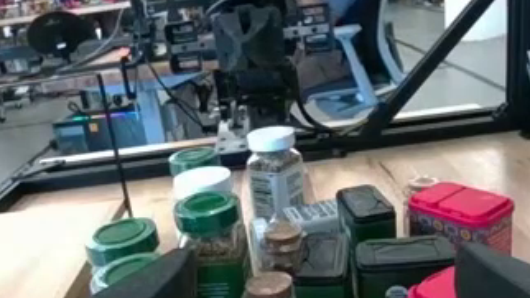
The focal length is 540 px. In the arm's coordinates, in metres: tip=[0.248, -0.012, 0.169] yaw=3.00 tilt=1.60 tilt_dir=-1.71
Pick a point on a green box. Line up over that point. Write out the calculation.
Green box: at (395, 262)
Where the gripper would land: below the picture
Offset right in the picture ~ 0.043 m
Offset up in the picture ~ 0.181 m
Picture right, in the arm's axes = (cos(yaw), sin(yaw)) = (cos(3.00), sin(3.00)) = (-0.990, 0.141)
Picture up, in the arm's axes = (-sin(yaw), cos(yaw)) = (-0.141, -0.990)
Move = offset right * picture right + offset up * picture up = 0.043 * (-0.990, 0.141) + 0.181 * (-0.141, -0.990) = (-0.068, -0.173) m
Target = tip + move = (0.248, -0.012) + (-0.068, -0.173) = (0.180, -0.185) m
Distance to move = sqrt((-0.068)**2 + (-0.173)**2) = 0.186 m
Lined up already (within 0.02 m)? 0.186 >= 0.02, so no
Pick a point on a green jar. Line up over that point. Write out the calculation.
Green jar: at (129, 237)
Where the gripper would land: below the picture
Offset right in the picture ~ -0.114 m
Offset up in the picture ~ 0.197 m
Picture right, in the arm's axes = (cos(yaw), sin(yaw)) = (cos(3.00), sin(3.00)) = (-0.990, 0.141)
Picture up, in the arm's axes = (-sin(yaw), cos(yaw)) = (-0.141, -0.990)
Move = offset right * picture right + offset up * picture up = -0.114 * (-0.990, 0.141) + 0.197 * (-0.141, -0.990) = (0.085, -0.211) m
Target = tip + move = (0.248, -0.012) + (0.085, -0.211) = (0.333, -0.223) m
Distance to move = sqrt(0.085**2 + (-0.211)**2) = 0.227 m
Lined up already (within 0.02 m)? 0.227 >= 0.02, so no
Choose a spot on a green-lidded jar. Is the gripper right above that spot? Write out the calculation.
Green-lidded jar: at (208, 211)
Where the gripper would land: below the picture
Offset right in the picture ~ -0.069 m
Offset up in the picture ~ 0.231 m
Picture right, in the arm's axes = (cos(yaw), sin(yaw)) = (cos(3.00), sin(3.00)) = (-0.990, 0.141)
Picture up, in the arm's axes = (-sin(yaw), cos(yaw)) = (-0.141, -0.990)
Move = offset right * picture right + offset up * picture up = -0.069 * (-0.990, 0.141) + 0.231 * (-0.141, -0.990) = (0.036, -0.238) m
Target = tip + move = (0.248, -0.012) + (0.036, -0.238) = (0.284, -0.250) m
Distance to move = sqrt(0.036**2 + (-0.238)**2) = 0.241 m
Lined up (within 0.02 m)? 0.241 >= 0.02, so no
